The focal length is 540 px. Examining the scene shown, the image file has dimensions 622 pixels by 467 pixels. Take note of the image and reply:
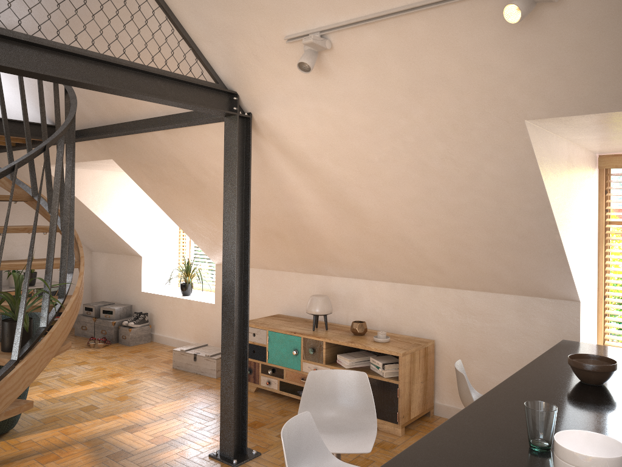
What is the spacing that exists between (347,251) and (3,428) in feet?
9.75

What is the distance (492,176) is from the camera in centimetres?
325

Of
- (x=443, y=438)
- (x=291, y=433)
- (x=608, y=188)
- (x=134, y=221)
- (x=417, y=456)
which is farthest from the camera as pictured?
(x=134, y=221)

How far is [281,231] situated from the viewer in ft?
16.3

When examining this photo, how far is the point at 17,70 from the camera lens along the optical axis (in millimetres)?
2564

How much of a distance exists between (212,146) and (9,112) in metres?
2.52

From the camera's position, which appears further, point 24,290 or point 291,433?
point 24,290

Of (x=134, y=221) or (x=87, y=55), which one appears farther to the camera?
(x=134, y=221)

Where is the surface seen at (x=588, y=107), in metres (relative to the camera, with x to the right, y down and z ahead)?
(1.35, -0.50, 2.61)

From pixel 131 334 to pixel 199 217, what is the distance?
7.35 feet

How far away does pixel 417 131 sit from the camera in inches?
127

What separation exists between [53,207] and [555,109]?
2.84m

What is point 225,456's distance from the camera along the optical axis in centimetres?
368

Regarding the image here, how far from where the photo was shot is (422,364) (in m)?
4.37

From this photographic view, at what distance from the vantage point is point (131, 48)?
374cm

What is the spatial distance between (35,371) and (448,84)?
2690 mm

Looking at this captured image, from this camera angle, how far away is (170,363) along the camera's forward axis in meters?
5.98

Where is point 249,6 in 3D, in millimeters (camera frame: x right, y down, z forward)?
(-340, -1134, 3002)

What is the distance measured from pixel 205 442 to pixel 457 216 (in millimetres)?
2450

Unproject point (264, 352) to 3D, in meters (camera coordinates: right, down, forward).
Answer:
(-0.43, 1.31, 4.99)

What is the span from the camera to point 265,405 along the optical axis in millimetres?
4715

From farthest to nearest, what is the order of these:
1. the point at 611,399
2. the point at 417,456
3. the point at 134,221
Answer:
the point at 134,221
the point at 611,399
the point at 417,456
